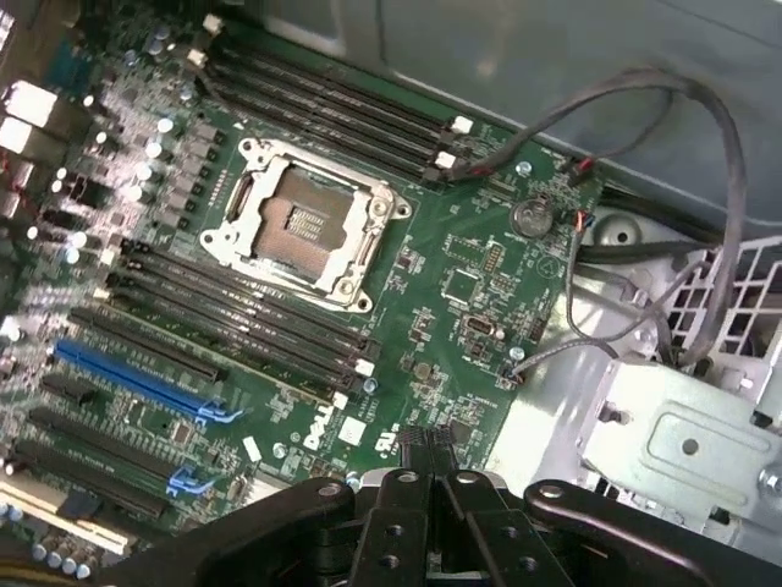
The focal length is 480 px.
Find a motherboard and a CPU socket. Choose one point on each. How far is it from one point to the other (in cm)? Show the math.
Motherboard: pixel (257, 286), depth: about 26.7 cm
CPU socket: pixel (306, 220), depth: about 26.5 cm
Offset across the image: about 4.5 cm
Depth offset = 26.7 - 26.5 = 0.2 cm
Straight-line distance = sqrt(offset across the image^2 + depth offset^2) = sqrt(4.5^2 + 0.2^2) = 4.5 cm
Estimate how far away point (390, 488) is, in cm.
10.5
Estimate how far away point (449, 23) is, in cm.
19.7
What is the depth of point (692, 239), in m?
0.279
